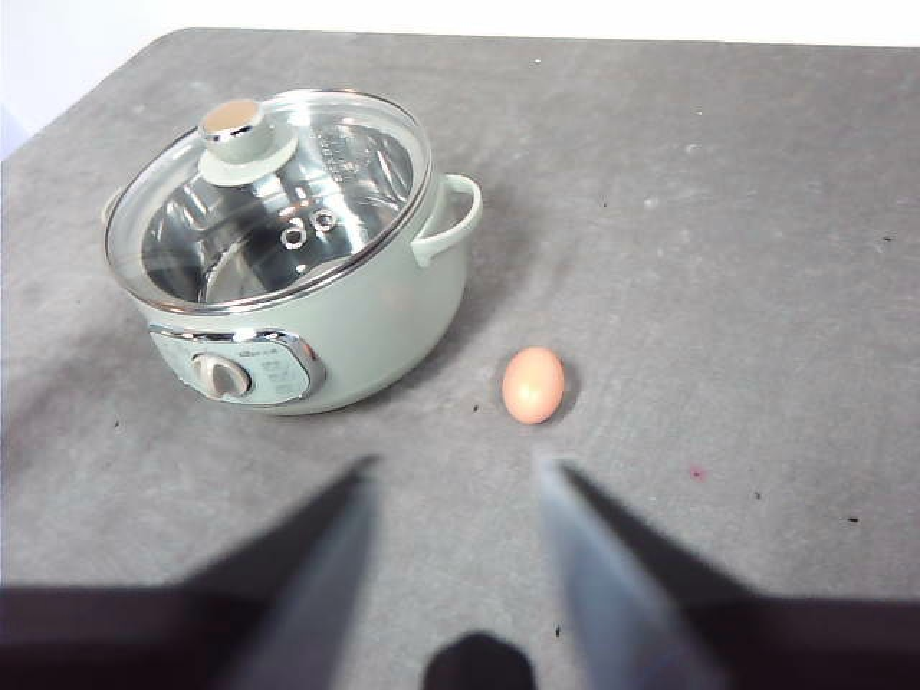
Left of the end effector or right of it, where's the pot handle at <426, 245>? Answer: left
Looking at this frame, how far are the fingertips from the egg at <535, 377>? (in inches) Answer: 12.1
how much left or right till im lined up with the lid at <285, 190>
(in inches) Answer: left: 5.8
After going 20 inches forward, am I still short of the pot handle at <426, 245>? Answer: no
How much approach distance remains between the fingertips and the lid at <285, 190>? (in inches) Answer: 16.2
